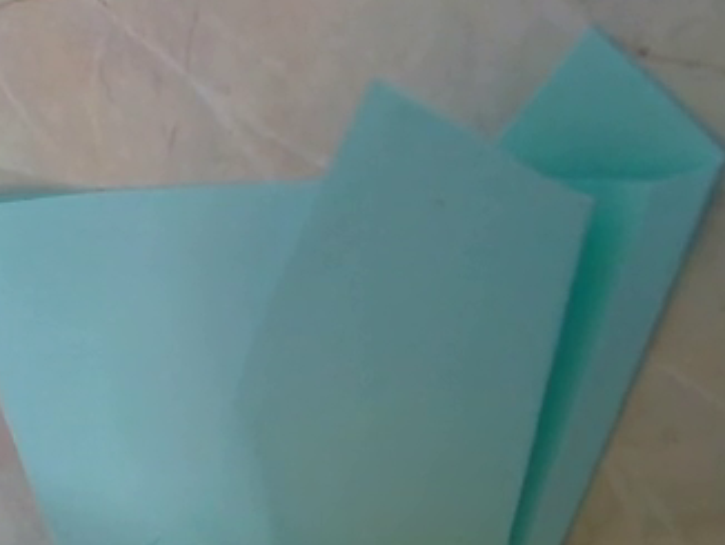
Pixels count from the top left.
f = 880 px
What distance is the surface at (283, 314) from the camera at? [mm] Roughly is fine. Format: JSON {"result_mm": 73}
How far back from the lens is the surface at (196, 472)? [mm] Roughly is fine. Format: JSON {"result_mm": 88}
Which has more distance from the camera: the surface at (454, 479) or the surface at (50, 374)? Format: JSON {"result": "surface at (50, 374)"}
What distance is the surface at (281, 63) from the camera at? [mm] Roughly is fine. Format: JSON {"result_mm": 65}
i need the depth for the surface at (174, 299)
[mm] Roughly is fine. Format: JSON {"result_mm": 81}
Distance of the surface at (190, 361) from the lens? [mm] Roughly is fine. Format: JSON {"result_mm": 83}
